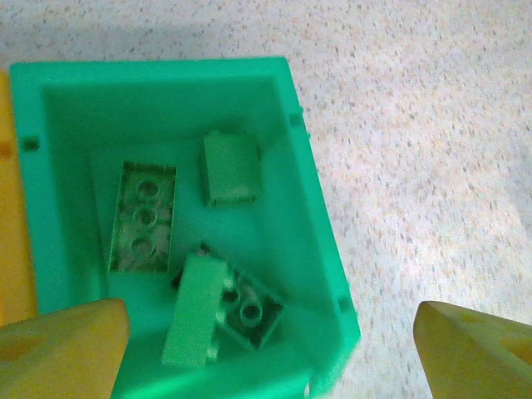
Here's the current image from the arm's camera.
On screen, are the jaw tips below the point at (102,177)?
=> yes
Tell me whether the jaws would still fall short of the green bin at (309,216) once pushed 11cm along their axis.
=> no
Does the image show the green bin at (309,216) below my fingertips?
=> no
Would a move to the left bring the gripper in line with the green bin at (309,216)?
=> no
